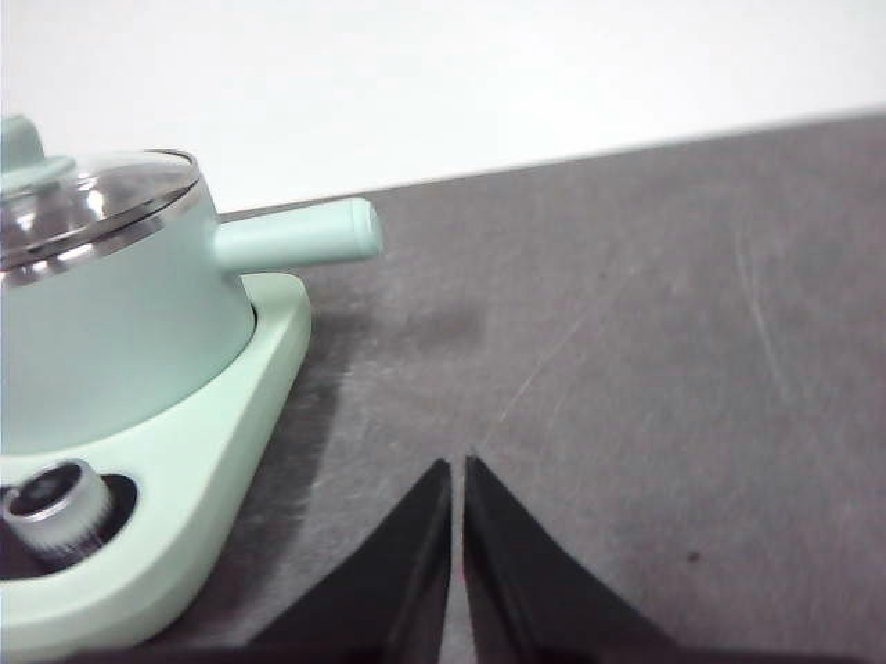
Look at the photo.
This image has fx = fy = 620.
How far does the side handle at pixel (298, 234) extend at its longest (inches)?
around 3.3 inches
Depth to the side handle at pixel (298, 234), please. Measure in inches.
Looks like 12.0 inches.
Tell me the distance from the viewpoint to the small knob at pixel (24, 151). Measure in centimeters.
Estimated at 28.7 centimeters.
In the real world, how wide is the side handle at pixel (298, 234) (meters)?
Maybe 0.028 meters.
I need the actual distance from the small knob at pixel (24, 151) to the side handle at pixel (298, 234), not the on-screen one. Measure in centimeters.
Looks like 12.8 centimeters.
